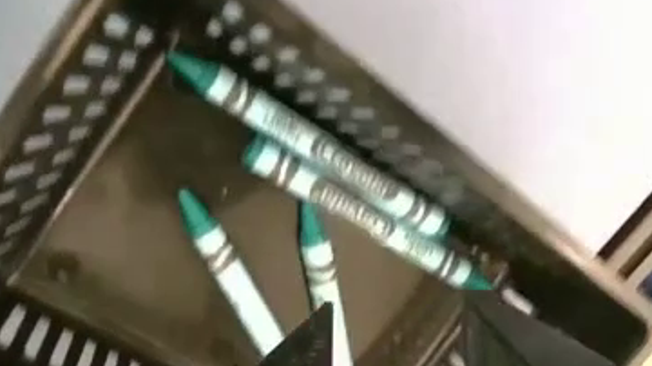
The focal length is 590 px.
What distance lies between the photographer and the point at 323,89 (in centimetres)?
13.0

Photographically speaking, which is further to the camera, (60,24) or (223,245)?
(223,245)

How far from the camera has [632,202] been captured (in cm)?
20.4

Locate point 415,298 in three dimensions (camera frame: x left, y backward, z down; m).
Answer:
(-0.029, -0.190, 0.038)

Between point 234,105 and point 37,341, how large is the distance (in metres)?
0.080

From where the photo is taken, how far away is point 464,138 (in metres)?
0.182

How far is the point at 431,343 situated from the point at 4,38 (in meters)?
0.153

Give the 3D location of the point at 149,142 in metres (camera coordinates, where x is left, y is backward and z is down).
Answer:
(0.047, -0.159, -0.011)

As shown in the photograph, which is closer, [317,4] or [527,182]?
[317,4]

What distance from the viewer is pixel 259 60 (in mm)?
139

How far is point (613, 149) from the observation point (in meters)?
0.196

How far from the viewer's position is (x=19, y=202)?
4.96 inches

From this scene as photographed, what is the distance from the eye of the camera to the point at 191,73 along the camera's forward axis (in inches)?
5.90

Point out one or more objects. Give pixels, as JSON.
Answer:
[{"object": "black slotted tray", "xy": [19, 249]}]

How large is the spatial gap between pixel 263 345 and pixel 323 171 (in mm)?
55

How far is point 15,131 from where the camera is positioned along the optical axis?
101 mm
